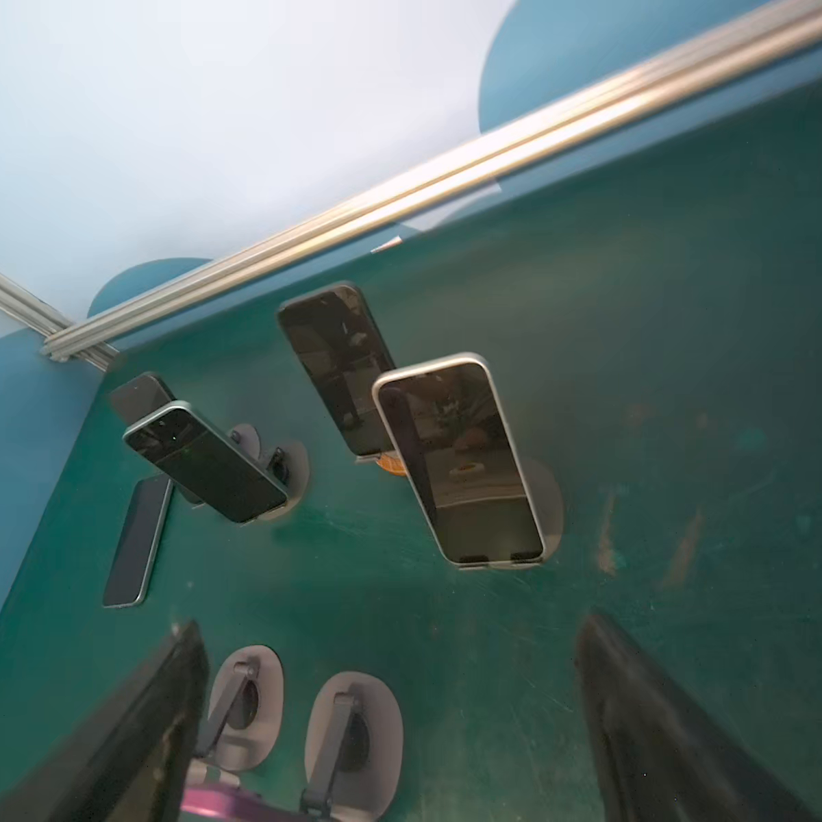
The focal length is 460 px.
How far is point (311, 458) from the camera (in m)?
0.500
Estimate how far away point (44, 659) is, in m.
0.553
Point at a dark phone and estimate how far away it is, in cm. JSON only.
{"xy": [325, 320], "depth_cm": 34.0}
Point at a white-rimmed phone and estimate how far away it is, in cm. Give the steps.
Position in the image: (440, 409)
Edge pixels: (411, 484), (514, 449)
Apparent size = √((514 − 411)² + (484 − 449)²) = 109 px
Actual size ≈ 7.0 cm
Depth = focal length × actual size / apparent size = 460 × 7.0 / 109 = 29.5 cm
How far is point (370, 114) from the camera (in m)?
0.496
